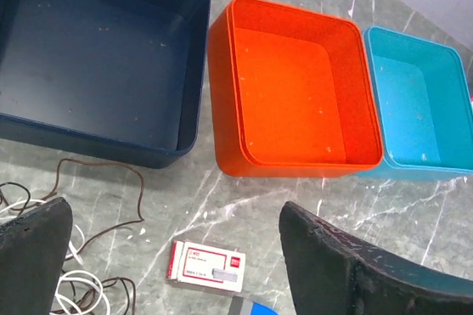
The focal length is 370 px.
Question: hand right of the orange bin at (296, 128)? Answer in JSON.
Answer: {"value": false}

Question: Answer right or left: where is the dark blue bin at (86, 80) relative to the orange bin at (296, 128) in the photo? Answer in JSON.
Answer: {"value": "left"}

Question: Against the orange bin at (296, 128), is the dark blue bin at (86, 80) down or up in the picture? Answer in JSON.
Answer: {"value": "up"}

